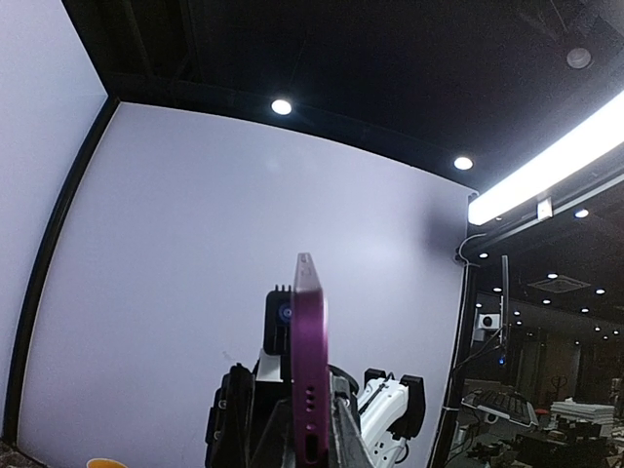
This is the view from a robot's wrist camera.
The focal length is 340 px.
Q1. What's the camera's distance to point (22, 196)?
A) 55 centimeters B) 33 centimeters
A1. A) 55 centimeters

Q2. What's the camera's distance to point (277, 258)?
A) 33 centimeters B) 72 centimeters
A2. B) 72 centimeters

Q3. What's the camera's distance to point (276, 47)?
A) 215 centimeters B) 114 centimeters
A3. A) 215 centimeters

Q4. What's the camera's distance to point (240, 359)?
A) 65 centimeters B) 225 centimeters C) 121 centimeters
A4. A) 65 centimeters

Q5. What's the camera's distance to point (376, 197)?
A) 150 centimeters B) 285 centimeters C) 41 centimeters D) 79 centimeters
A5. D) 79 centimeters

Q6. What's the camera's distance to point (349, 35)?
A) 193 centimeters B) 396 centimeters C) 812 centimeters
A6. A) 193 centimeters

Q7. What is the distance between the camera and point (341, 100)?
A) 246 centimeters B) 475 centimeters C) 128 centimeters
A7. A) 246 centimeters

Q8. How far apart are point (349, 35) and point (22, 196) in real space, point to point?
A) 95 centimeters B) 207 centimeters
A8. B) 207 centimeters

